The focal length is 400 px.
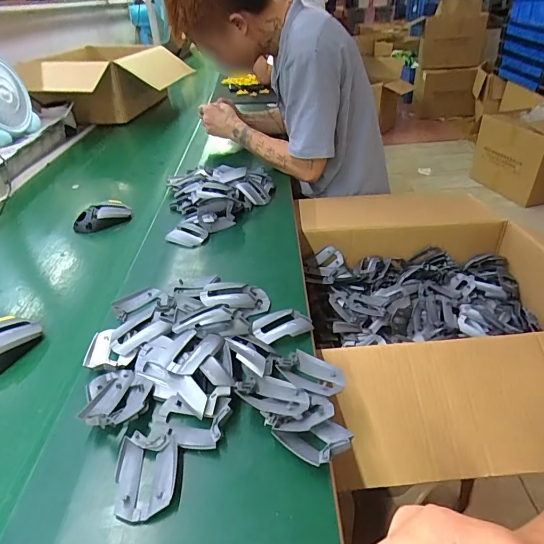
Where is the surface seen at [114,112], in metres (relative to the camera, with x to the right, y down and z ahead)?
(-0.565, -0.574, 1.425)

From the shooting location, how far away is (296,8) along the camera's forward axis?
0.976 m

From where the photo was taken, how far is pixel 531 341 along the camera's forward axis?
54.8 cm

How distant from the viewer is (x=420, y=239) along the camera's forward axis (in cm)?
86.1

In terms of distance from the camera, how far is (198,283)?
646mm

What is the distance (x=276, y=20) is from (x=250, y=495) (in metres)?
1.024

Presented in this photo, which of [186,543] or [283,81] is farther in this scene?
[283,81]

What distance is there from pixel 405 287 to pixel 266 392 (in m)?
0.461

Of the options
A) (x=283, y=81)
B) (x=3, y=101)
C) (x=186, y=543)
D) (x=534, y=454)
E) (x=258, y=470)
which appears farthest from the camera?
(x=3, y=101)

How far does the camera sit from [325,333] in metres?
0.724

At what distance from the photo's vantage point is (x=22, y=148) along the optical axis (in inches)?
42.82

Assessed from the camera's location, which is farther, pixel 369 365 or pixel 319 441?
pixel 369 365

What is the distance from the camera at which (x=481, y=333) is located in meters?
0.749

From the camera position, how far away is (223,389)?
1.453 ft

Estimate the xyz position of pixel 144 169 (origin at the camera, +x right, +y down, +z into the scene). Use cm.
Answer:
(-49.9, -40.1, 155.7)

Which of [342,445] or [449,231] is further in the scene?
[449,231]

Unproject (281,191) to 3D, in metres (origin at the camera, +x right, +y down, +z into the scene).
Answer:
(0.022, -0.194, 0.953)

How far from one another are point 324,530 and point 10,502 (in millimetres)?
296

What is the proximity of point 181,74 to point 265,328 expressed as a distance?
1.604 metres

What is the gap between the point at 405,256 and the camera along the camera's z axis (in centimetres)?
89.7

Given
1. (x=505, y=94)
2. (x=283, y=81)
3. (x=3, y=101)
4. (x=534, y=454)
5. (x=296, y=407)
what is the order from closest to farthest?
(x=296, y=407) → (x=534, y=454) → (x=283, y=81) → (x=3, y=101) → (x=505, y=94)

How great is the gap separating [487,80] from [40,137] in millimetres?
2427

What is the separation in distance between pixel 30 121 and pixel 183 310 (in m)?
0.987
